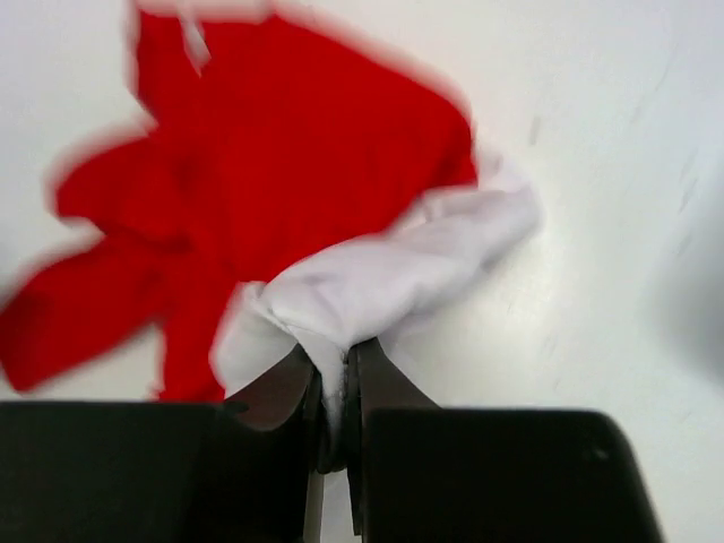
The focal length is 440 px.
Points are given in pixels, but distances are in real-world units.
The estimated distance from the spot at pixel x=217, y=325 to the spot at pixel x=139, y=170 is 5.9 in.
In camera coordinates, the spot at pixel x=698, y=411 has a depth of 11.3 in.
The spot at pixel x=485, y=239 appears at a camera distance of 10.0 in.
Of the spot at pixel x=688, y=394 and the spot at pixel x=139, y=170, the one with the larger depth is the spot at pixel x=139, y=170.
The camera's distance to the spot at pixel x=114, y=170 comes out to 14.0 in.
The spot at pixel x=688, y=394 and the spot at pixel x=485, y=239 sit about 7.0 in from each other.
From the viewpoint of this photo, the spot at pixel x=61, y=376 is 13.7 in away.
